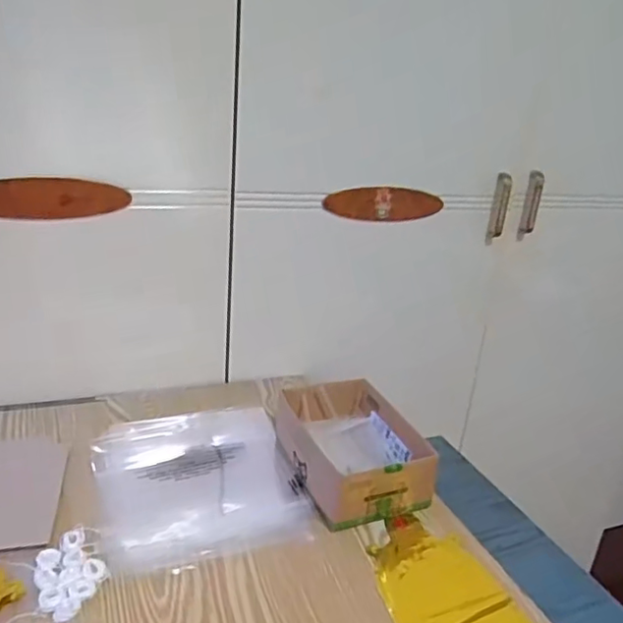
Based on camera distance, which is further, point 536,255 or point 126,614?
point 536,255

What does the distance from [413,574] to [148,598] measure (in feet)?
0.807

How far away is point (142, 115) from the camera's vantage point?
0.752 m

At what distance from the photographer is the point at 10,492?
2.029 ft

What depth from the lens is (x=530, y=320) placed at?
1399 millimetres

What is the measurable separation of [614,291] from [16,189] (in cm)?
116.1

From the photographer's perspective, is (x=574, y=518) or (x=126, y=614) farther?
(x=574, y=518)

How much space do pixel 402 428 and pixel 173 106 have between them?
496 millimetres

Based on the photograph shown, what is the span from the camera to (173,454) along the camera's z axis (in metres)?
0.703

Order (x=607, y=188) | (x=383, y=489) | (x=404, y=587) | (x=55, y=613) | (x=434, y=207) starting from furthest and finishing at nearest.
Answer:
(x=607, y=188), (x=434, y=207), (x=383, y=489), (x=404, y=587), (x=55, y=613)

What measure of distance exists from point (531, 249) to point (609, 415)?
44.5 centimetres

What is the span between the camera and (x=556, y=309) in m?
1.358

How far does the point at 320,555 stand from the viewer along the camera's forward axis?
0.580 meters

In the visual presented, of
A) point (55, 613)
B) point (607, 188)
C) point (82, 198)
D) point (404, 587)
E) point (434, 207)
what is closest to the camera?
point (55, 613)

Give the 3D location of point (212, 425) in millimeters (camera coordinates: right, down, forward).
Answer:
(-128, 149, 764)

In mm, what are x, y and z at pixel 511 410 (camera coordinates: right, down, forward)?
(510, 252, 1502)

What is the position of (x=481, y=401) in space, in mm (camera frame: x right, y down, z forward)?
(442, 233, 1527)

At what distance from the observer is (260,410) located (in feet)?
2.674

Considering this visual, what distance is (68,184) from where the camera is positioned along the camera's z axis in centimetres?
72.5

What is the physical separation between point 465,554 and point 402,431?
15.4cm

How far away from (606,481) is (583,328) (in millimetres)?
397

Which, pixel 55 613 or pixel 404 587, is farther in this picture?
pixel 404 587

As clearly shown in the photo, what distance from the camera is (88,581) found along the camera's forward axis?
0.518 meters
